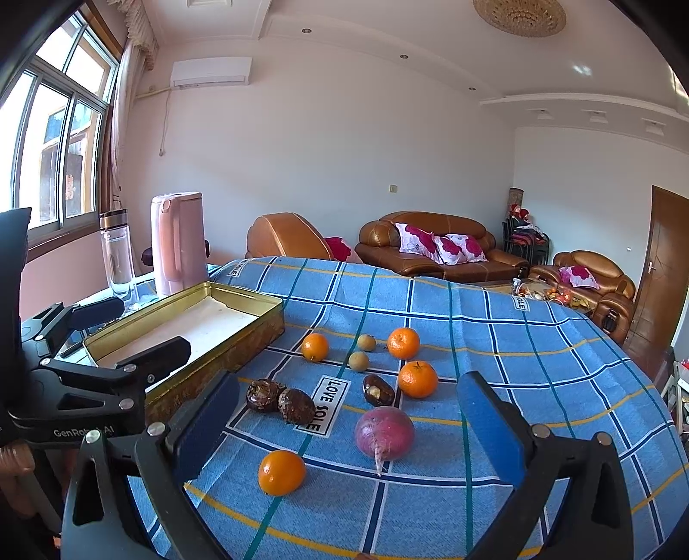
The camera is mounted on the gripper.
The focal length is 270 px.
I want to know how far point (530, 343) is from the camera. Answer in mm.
376 mm
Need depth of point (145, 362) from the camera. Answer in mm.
104 mm
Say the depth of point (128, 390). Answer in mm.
83 mm
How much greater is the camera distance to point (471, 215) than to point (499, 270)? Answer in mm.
800 mm
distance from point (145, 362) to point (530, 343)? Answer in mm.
506 mm
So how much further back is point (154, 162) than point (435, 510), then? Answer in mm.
1617 mm
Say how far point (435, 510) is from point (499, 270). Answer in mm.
3066 mm
